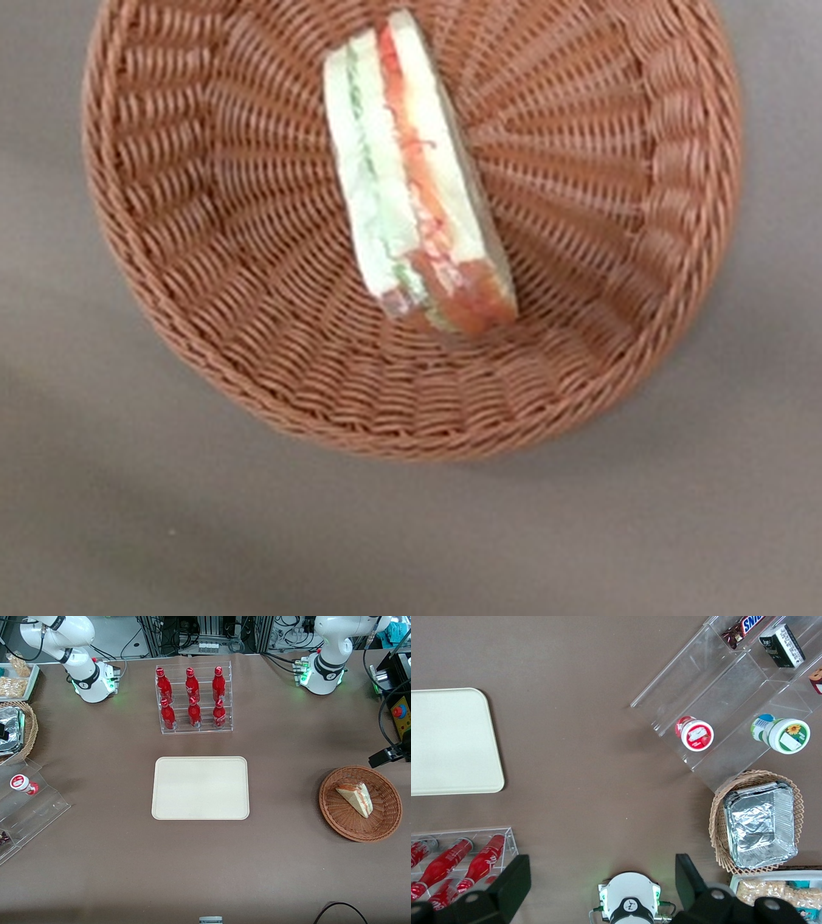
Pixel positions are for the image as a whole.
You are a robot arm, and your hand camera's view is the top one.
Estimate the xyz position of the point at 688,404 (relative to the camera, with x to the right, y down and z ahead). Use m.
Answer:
(0.144, 0.050, 0.553)

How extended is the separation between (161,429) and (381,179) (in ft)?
0.759

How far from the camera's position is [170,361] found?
2.009 feet

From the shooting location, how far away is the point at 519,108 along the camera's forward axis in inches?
20.73

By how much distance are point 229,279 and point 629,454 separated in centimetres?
22.2

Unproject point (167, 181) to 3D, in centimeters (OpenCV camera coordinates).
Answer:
(-11.3, -6.0, 55.3)

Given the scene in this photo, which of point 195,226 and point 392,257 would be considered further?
point 195,226

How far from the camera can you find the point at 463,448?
0.525 m

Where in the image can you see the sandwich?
(415,179)

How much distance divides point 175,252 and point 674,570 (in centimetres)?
30.4

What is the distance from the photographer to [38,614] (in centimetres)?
66.7

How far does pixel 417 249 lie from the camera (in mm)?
451

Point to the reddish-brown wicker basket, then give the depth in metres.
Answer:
(170, 24), 0.530 metres

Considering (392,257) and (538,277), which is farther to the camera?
(538,277)

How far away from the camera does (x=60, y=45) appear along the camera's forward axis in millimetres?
587

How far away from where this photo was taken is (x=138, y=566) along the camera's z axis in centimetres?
64.5

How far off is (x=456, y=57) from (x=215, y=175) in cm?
13.5

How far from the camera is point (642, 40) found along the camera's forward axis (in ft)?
1.641

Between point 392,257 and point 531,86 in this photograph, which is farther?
point 531,86
